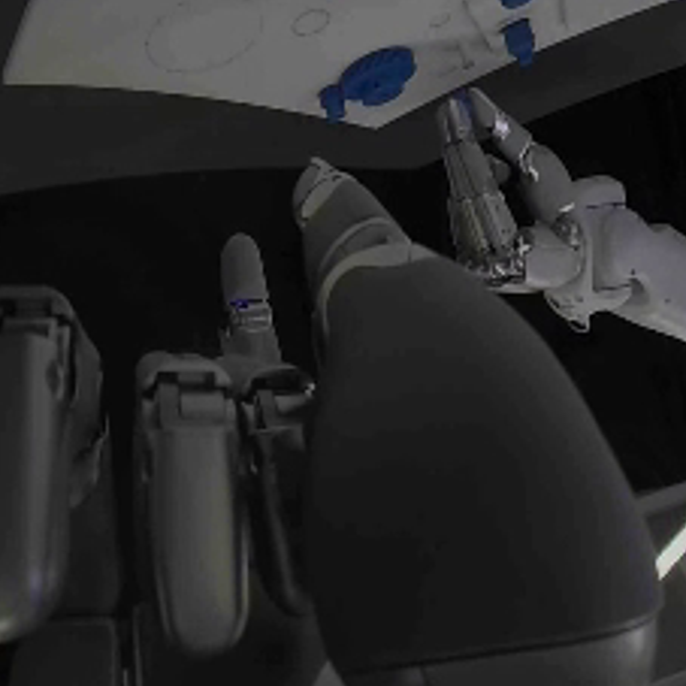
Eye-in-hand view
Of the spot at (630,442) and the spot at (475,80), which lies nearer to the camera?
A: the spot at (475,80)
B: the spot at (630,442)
A: the spot at (475,80)

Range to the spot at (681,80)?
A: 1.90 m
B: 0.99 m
B: 0.99 m

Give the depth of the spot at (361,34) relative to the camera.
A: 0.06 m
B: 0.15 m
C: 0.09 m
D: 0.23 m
D: 0.23 m

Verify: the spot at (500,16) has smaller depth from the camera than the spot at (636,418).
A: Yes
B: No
A: Yes

